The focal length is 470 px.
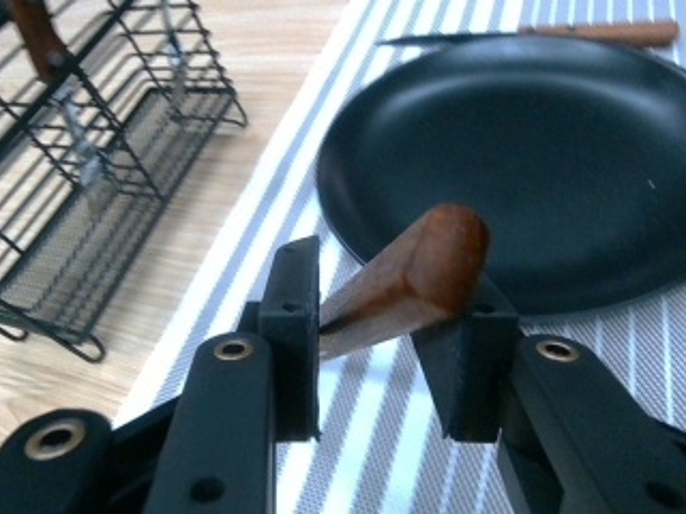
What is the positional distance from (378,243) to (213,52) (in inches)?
7.25

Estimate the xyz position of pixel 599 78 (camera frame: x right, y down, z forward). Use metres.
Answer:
(0.153, -0.107, 0.285)

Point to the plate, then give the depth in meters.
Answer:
(554,150), 0.270 meters

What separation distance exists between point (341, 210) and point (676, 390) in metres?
0.167

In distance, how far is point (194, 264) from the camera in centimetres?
28.4

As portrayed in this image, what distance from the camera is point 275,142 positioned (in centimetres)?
33.7

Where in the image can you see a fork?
(410, 277)

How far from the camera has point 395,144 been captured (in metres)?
0.294

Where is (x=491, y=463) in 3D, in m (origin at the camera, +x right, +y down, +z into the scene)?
(0.060, 0.083, 0.190)

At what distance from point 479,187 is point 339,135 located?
8.9cm

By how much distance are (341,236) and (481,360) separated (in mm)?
165

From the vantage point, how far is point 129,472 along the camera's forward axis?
0.061 meters

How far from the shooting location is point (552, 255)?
23.0 centimetres

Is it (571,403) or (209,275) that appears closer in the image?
(571,403)

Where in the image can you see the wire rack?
(28, 161)

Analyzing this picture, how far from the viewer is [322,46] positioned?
0.403 metres

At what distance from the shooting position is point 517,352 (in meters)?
0.072

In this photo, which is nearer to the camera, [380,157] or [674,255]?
[674,255]

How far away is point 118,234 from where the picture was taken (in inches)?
12.28

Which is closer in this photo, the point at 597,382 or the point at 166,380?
the point at 597,382
